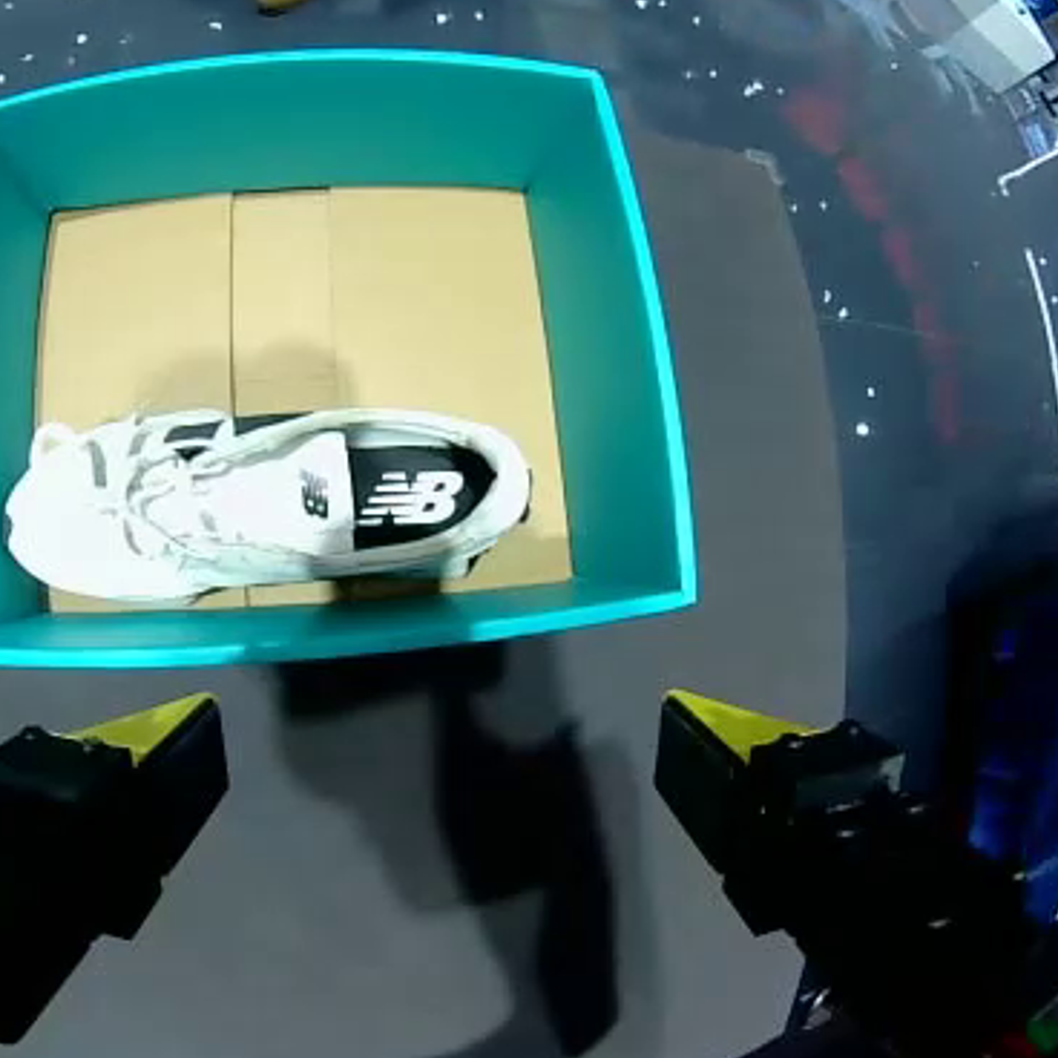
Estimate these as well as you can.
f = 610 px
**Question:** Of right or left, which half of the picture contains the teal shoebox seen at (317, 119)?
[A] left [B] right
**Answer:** A

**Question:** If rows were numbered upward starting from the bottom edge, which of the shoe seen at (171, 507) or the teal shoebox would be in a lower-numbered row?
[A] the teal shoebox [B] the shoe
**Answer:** B

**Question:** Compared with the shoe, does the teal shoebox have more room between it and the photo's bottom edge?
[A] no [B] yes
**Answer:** B

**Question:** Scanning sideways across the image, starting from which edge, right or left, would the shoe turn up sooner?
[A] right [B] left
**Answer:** B

